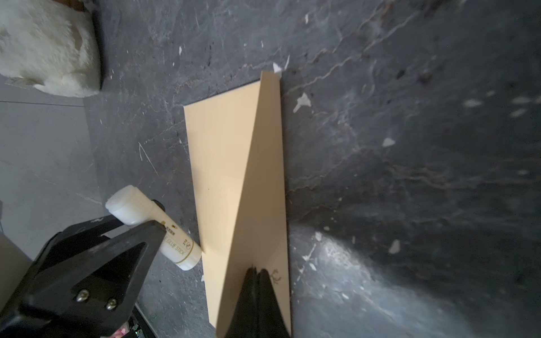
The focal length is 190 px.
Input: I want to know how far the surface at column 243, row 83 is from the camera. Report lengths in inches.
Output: 5.1
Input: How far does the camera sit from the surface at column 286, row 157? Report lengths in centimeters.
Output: 11.7
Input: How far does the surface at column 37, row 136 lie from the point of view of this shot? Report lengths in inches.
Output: 18.9
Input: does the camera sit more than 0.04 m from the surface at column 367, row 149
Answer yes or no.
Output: Yes
